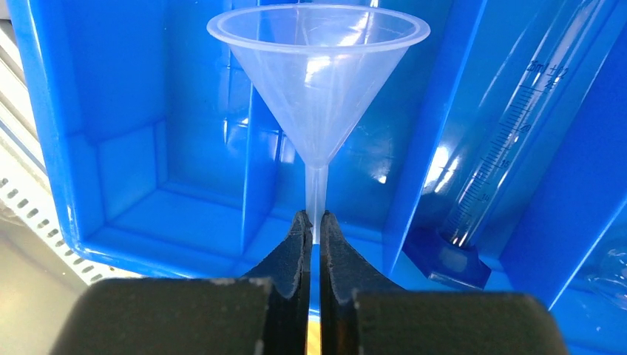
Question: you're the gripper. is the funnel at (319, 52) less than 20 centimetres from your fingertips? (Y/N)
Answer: Y.

